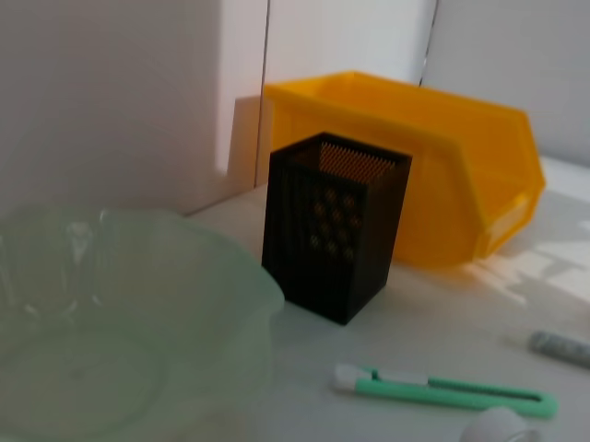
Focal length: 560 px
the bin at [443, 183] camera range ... 41 cm.
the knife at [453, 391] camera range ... 32 cm.
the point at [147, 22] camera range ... 39 cm.
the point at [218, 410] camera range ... 29 cm.
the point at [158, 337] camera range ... 34 cm.
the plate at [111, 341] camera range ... 34 cm.
